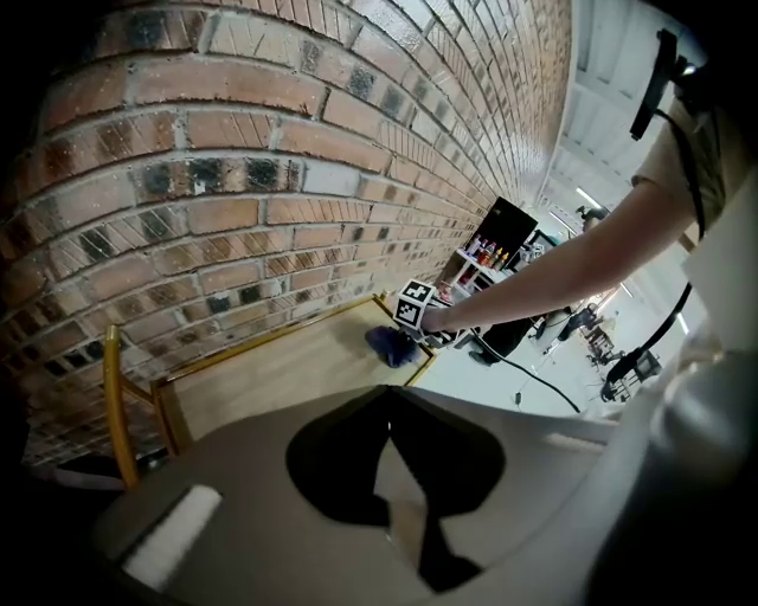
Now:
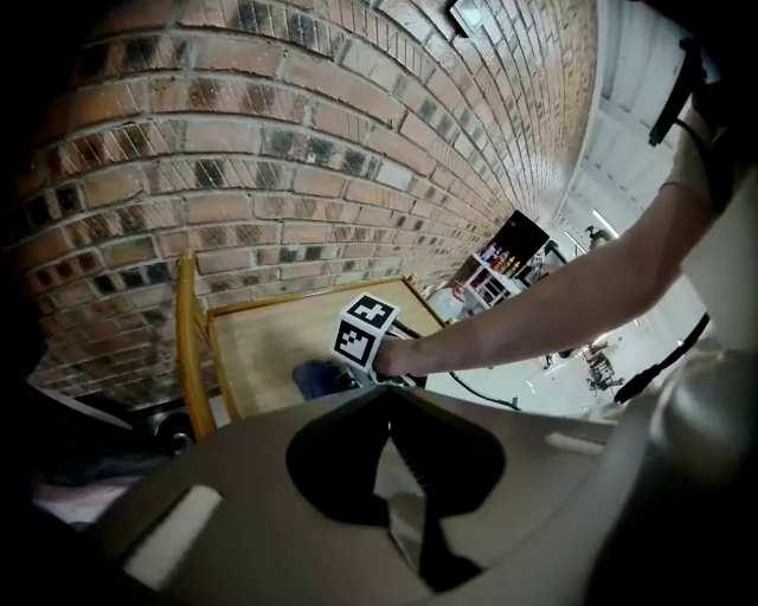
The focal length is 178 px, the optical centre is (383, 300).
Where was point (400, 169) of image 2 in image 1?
[339, 169]
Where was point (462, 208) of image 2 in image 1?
[436, 205]
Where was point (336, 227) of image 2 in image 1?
[269, 260]
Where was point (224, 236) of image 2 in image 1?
[139, 303]
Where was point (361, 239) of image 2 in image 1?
[309, 265]
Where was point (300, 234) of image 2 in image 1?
[223, 279]
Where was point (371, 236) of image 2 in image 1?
[321, 258]
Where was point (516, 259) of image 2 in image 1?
[505, 250]
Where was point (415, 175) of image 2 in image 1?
[362, 174]
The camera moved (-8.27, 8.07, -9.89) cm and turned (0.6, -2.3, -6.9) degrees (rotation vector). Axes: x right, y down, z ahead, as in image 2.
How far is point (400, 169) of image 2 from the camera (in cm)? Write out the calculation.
Match in image 1: (339, 169)
Lens distortion: too large to triangulate
Depth ~ 38.0 cm
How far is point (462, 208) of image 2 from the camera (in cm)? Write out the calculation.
Match in image 1: (436, 205)
Lens distortion: too large to triangulate
Depth ~ 68.8 cm
